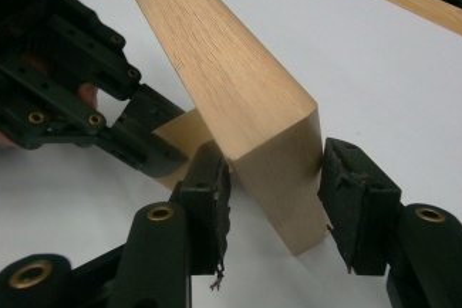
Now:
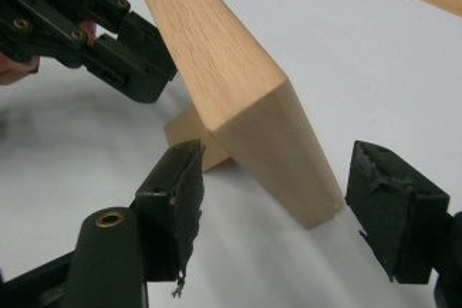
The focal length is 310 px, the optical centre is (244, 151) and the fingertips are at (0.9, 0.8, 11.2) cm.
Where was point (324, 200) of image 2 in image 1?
[318, 228]
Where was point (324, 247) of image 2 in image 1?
[314, 269]
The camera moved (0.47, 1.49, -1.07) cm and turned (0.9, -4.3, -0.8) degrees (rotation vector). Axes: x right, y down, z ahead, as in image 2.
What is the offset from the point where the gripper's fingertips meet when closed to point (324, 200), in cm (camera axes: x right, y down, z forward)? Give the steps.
Same point in image 1: (318, 228)
Lens distortion: small
Corrected for the turn = (318, 228) rotated by (-0.9, 4.3, 0.8) degrees = (342, 236)
Shift in y = 236 - 200 = 36 px
Pixels from centre = 236 - 151 = 85 px
Depth = (focal length · move down - pixels from centre · move ahead) / shift = (310 · 1.49 - 85 · (-1.07)) / 36 = (461.9 - (-90.95)) / 36 = 552.85 / 36 = 15.4 cm
Right of the camera = (x - centre x) · depth / focal length = (324 - 244) · 15.4 / 310 = 4.0 cm
Down from the camera = (y - centre y) · depth / focal length = (200 - 151) · 15.4 / 310 = 2.4 cm
From the fingertips = (right, down, depth) - fingertips = (4.0, 2.4, 15.4) - (0.9, 0.8, 11.2) = (3.1, 1.6, 4.2) cm
Between the fingers? no
